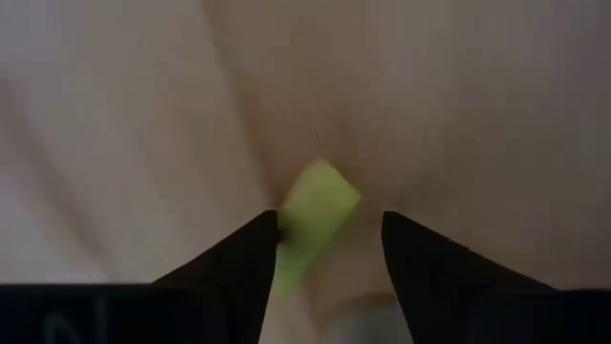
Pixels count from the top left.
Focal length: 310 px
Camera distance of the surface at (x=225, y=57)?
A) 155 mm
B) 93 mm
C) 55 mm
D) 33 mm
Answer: B
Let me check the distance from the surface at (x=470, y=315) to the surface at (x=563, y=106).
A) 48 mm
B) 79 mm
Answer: B
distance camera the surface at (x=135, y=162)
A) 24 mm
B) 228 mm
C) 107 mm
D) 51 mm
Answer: C
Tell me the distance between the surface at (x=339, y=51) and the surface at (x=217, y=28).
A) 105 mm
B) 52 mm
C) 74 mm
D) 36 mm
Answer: D
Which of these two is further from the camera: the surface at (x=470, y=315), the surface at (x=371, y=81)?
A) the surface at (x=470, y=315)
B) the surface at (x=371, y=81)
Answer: B
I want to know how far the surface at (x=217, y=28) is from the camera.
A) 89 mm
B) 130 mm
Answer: A
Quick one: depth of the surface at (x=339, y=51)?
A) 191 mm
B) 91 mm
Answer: B
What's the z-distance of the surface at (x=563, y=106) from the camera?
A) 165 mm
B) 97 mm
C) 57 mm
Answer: B
